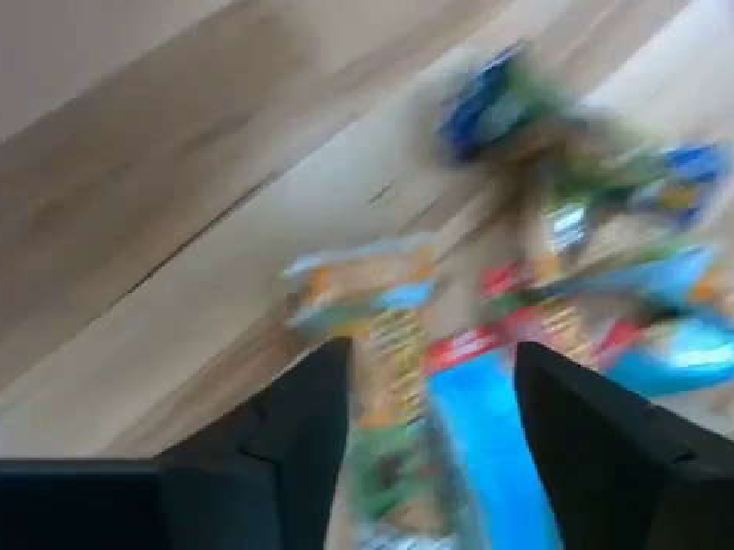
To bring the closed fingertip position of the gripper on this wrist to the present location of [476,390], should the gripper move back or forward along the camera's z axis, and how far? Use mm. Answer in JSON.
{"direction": "forward", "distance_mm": 48}

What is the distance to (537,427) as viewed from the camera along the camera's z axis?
0.092m

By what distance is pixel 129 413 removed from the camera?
137mm

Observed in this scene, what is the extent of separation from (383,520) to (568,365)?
0.276ft

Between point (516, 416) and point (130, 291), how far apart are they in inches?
4.70

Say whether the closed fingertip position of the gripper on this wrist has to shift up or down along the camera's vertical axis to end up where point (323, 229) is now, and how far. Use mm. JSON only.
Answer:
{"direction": "up", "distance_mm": 34}

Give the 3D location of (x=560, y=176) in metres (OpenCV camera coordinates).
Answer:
(0.065, -0.033, 0.162)

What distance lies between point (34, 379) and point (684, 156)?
0.727 feet

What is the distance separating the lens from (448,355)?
16.4 cm

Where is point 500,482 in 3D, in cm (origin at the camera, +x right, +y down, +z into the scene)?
(4.1, 6.3, 14.7)

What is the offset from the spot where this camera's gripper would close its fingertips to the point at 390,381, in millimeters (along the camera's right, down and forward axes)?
(-10, 10, 31)

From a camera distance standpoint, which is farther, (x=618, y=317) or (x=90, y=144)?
(x=618, y=317)

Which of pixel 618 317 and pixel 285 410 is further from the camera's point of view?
pixel 618 317

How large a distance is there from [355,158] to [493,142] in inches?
1.77

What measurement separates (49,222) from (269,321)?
0.060 metres

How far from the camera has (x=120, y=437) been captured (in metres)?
0.136

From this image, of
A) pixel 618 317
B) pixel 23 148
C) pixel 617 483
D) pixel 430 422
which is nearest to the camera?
pixel 617 483

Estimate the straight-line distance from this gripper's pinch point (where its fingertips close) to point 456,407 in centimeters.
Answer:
4.9

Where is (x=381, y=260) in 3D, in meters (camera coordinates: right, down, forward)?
(0.005, -0.004, 0.150)

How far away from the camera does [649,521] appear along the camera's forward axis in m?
0.059

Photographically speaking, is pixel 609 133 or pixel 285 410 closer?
pixel 285 410

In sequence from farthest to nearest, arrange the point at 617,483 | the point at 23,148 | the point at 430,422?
the point at 430,422 → the point at 23,148 → the point at 617,483

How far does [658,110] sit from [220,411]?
206 millimetres

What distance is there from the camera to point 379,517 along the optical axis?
144mm

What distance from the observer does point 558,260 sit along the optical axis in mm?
157

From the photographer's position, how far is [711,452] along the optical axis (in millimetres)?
58

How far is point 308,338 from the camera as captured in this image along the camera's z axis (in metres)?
0.152
